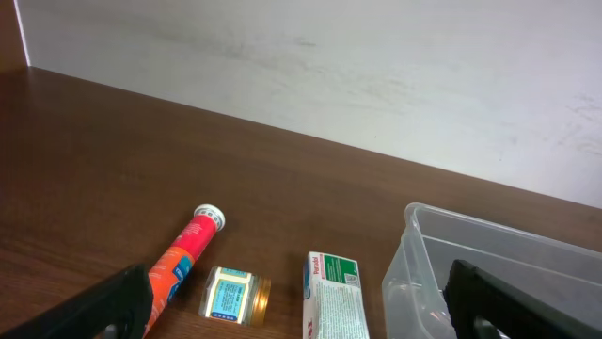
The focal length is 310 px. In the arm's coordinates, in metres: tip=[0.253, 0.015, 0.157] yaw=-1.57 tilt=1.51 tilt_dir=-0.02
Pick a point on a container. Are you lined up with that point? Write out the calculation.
Container: pixel (237, 290)
Going straight down, the gripper lands: below the picture
Error right in the picture ≈ -0.019 m
Error up in the picture ≈ 0.094 m
Picture right, in the arm's axes = (cos(yaw), sin(yaw)) = (cos(-1.57), sin(-1.57)) = (0.001, -1.000)
Picture up, in the arm's axes = (-sin(yaw), cos(yaw)) = (1.000, 0.001)
Move = error right × picture right + error up × picture up = -0.019 × (0.001, -1.000) + 0.094 × (1.000, 0.001) = (0.094, 0.019) m
New position = tip + move = (0.253, 0.015) + (0.094, 0.019) = (0.347, 0.034) m
Distance to move = √(0.094² + 0.019²) = 0.096 m
Lined up (within 0.02 m)? 0.096 ≥ 0.02, so no
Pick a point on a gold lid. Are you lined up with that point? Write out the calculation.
Gold lid: pixel (260, 302)
Going straight down, the gripper lands: below the picture
Error right in the picture ≈ 0.000 m
Error up in the picture ≈ 0.089 m
Picture right, in the arm's axes = (cos(yaw), sin(yaw)) = (cos(-1.57), sin(-1.57)) = (0.001, -1.000)
Picture up, in the arm's axes = (-sin(yaw), cos(yaw)) = (1.000, 0.001)
Move = error right × picture right + error up × picture up = 0.000 × (0.001, -1.000) + 0.089 × (1.000, 0.001) = (0.089, 0.000) m
New position = tip + move = (0.253, 0.015) + (0.089, 0.000) = (0.342, 0.015) m
Distance to move = √(0.089² + 0.000²) = 0.089 m
Lined up (within 0.02 m)? 0.089 ≥ 0.02, so no
